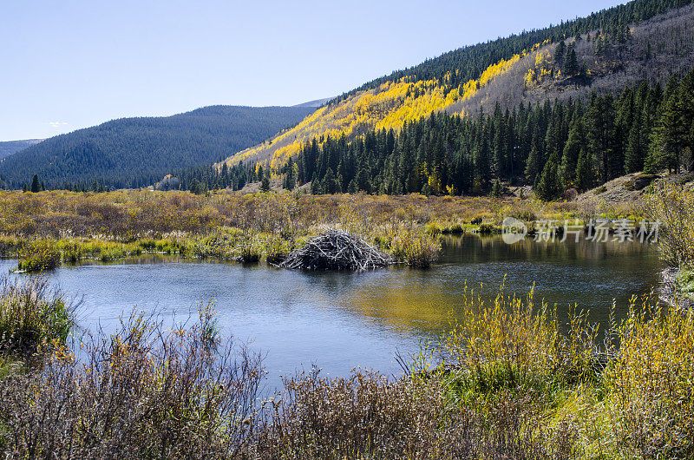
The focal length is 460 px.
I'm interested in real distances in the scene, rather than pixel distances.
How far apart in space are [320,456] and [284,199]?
32.0 metres

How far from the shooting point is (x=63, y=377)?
4441 millimetres

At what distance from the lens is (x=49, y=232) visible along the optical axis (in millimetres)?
26000

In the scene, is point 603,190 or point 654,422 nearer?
point 654,422

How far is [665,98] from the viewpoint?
6106 cm

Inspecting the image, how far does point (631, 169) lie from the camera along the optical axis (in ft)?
205

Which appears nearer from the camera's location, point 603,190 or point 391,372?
point 391,372

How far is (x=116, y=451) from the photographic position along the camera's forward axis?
338 cm

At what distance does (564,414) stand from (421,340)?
170 inches

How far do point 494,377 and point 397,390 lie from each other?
1915 mm

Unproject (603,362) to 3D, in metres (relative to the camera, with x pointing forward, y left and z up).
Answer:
(7.20, -4.05, -2.09)

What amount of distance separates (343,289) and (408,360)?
24.3ft

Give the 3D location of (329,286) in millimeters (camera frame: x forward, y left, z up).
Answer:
(16047, 626, -2001)

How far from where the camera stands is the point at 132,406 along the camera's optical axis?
4.03 meters

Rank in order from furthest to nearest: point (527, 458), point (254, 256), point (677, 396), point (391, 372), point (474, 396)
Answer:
point (254, 256), point (391, 372), point (474, 396), point (677, 396), point (527, 458)

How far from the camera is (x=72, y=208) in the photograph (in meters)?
31.4

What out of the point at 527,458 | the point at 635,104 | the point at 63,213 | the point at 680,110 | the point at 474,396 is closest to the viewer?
the point at 527,458

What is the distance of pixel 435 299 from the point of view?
13469 mm

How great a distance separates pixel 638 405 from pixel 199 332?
7447 millimetres

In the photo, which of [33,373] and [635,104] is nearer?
[33,373]

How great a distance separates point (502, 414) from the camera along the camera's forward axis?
4.73 meters

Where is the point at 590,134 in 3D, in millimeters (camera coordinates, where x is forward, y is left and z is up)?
(67188, -35871, 14003)

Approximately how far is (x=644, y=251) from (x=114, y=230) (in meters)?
29.7
